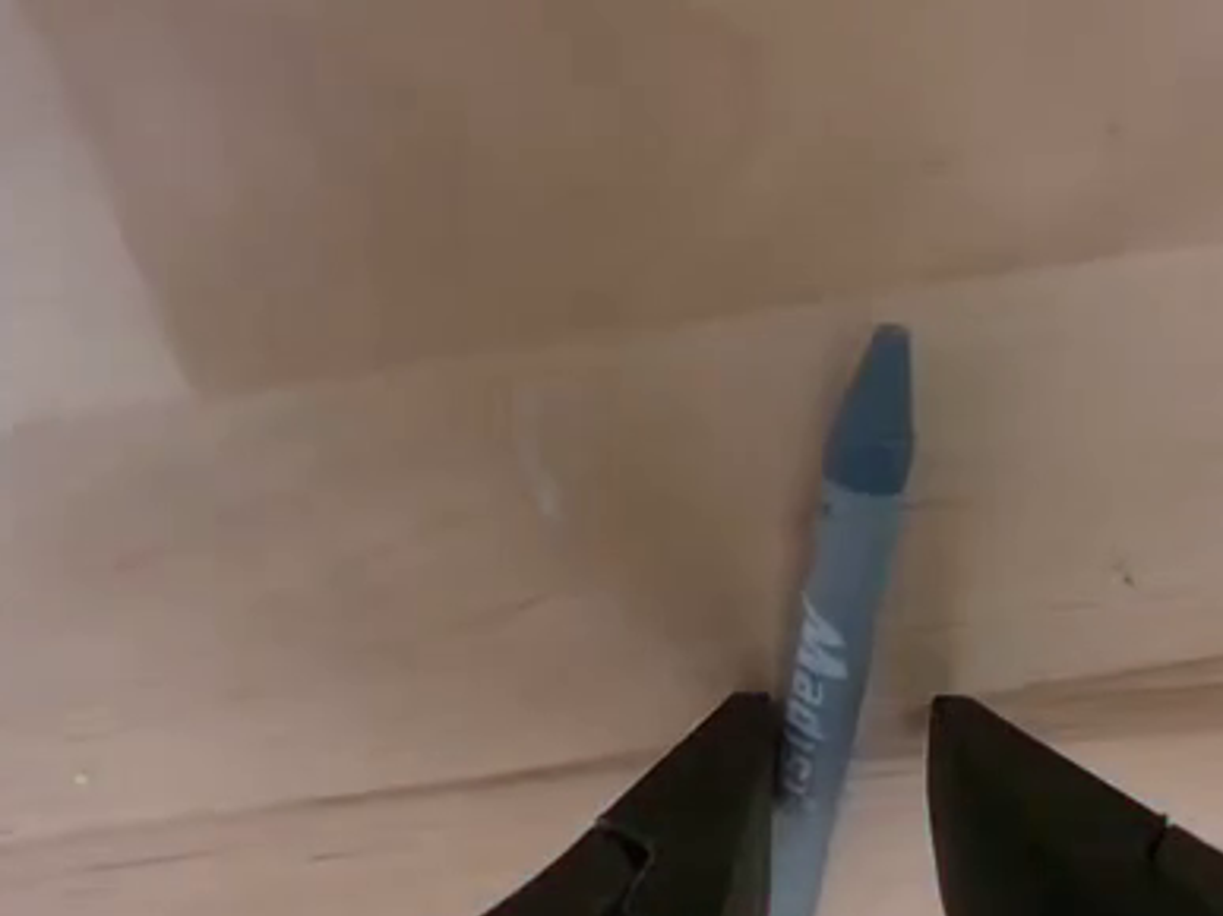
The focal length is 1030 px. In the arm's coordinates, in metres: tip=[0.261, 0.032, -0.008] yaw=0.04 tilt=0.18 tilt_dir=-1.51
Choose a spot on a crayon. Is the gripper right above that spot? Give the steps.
Crayon: pixel (832, 630)
Spot straight below the gripper: (861, 733)
Error right in the image ≈ -0.003 m
Error up in the image ≈ 0.013 m
Image right, in the arm's axes = (cos(yaw), sin(yaw)) = (cos(0.04), sin(0.04)) = (0.999, 0.040)
Image up, in the arm's axes = (-sin(yaw), cos(yaw)) = (-0.040, 0.999)
Move = error right × image right + error up × image up = -0.003 × (0.999, 0.040) + 0.013 × (-0.040, 0.999) = (-0.004, 0.013) m
Goal = tip + move = (0.261, 0.032) + (-0.004, 0.013) = (0.257, 0.045) m
Length of the move = √((-0.004)² + 0.013²) = 0.014 m
Lined up (within 0.02 m)? 0.014 < 0.02, so yes
